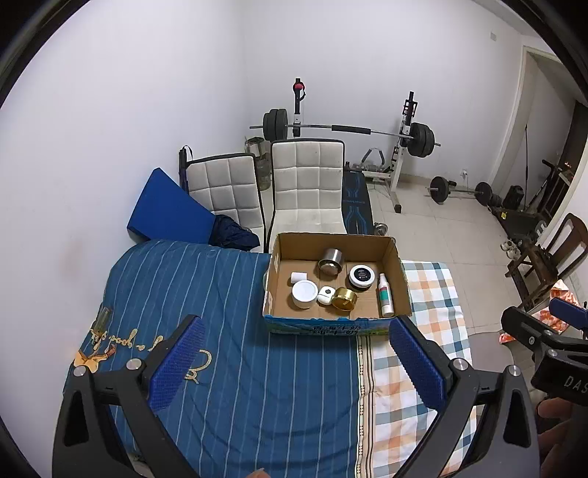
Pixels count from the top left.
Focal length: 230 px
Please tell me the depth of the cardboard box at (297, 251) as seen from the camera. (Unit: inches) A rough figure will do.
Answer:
26 inches, roughly.
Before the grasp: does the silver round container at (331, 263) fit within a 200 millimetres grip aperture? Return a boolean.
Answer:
True
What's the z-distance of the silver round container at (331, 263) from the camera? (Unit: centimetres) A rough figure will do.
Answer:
The depth is 61 centimetres.
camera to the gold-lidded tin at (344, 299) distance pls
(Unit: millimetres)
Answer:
Its depth is about 543 millimetres.
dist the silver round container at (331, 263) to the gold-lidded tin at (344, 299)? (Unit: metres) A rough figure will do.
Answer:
Around 0.11 metres, point to point.
